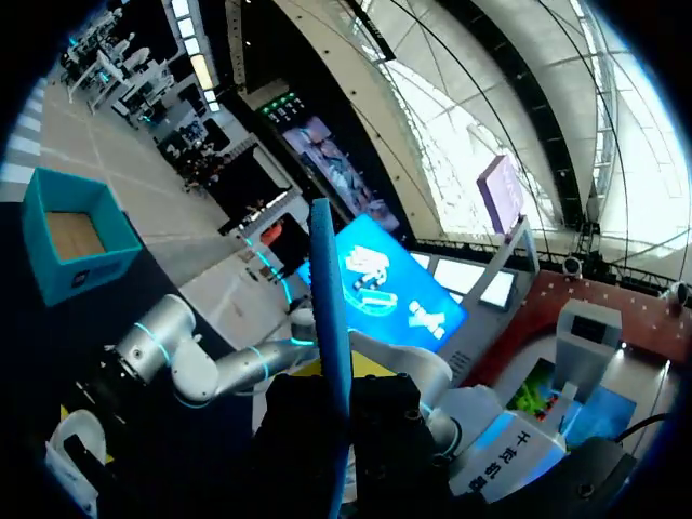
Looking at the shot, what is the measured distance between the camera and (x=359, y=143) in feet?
23.194

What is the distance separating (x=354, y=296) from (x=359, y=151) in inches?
275.62

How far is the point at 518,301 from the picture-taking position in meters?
2.200

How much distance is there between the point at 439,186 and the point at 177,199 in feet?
23.268

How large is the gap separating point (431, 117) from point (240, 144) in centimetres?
615.6

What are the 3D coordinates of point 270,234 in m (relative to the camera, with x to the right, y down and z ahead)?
(-2.335, -0.981, 6.995)

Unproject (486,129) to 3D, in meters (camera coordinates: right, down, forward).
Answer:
(3.774, -3.612, 4.426)

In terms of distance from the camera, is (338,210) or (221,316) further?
(338,210)

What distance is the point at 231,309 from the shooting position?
309.9 cm

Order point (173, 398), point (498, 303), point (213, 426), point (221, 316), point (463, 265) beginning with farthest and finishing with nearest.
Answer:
point (463, 265)
point (221, 316)
point (498, 303)
point (213, 426)
point (173, 398)

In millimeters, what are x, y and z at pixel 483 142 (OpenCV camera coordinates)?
(3862, -3394, 4792)

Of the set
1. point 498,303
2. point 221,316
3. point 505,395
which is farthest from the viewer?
point 221,316

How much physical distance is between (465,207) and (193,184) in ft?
26.218

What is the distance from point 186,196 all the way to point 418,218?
701.6 centimetres

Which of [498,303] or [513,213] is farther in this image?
[498,303]

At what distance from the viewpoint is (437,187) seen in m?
6.412

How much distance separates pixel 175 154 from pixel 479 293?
7620 mm

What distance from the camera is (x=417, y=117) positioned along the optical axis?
5799mm

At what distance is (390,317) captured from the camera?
4.645ft

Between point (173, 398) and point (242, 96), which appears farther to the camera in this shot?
point (242, 96)

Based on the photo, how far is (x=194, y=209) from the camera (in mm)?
4641

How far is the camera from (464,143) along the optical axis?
5255 millimetres

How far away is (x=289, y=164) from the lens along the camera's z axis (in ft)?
23.579
